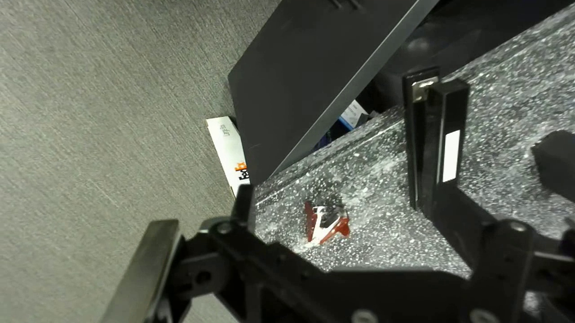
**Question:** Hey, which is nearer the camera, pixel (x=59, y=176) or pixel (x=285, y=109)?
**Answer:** pixel (x=285, y=109)

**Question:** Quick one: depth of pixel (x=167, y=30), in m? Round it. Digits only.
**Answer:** 1.02

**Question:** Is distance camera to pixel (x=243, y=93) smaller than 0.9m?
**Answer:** Yes.

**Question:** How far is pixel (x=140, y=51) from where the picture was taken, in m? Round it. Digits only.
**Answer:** 1.03

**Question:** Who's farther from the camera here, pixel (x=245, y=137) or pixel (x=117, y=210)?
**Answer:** pixel (x=117, y=210)

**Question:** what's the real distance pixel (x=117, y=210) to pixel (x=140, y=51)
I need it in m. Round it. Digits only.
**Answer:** 0.60

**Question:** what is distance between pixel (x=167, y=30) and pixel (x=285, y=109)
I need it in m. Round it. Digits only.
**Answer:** 0.73

